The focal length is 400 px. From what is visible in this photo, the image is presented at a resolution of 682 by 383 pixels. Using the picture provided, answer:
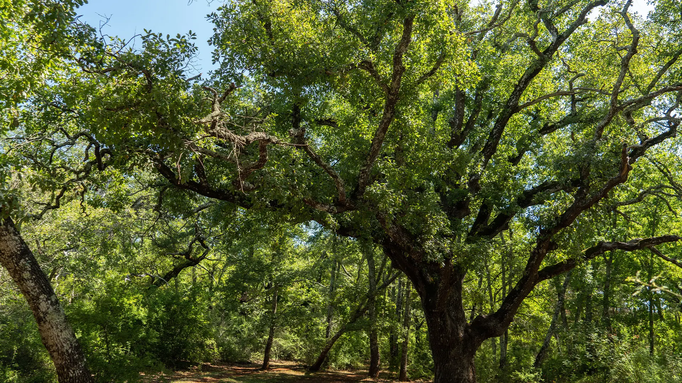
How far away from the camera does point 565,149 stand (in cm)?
1155

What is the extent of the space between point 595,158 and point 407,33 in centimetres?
507

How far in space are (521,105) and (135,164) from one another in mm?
8729

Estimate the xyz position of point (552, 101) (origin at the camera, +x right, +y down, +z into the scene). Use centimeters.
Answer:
(615, -260, 1172)

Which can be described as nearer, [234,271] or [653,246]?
[653,246]

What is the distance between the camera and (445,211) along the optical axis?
34.7 ft

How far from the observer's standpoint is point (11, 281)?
507 inches

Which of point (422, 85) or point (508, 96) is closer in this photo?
point (422, 85)

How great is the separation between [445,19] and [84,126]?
23.0 feet

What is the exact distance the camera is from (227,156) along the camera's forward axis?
5562 mm

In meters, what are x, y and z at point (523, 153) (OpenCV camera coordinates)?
(5.00, -1.05, 11.09)

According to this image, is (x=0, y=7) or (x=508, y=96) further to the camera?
(x=508, y=96)

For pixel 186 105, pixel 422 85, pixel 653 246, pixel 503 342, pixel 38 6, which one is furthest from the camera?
pixel 503 342

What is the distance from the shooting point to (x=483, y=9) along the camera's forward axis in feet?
37.8

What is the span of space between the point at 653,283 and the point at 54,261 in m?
15.7

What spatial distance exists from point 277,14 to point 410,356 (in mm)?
14137

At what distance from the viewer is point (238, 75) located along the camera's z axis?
300 inches

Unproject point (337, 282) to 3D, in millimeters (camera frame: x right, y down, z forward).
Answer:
(-128, 3879, 17125)

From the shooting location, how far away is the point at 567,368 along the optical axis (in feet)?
43.3

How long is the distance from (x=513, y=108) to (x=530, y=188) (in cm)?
368

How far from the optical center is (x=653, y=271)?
18500 mm

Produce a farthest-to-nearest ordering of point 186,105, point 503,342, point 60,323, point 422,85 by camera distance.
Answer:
point 503,342 → point 422,85 → point 60,323 → point 186,105

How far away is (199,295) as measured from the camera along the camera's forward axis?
499 inches
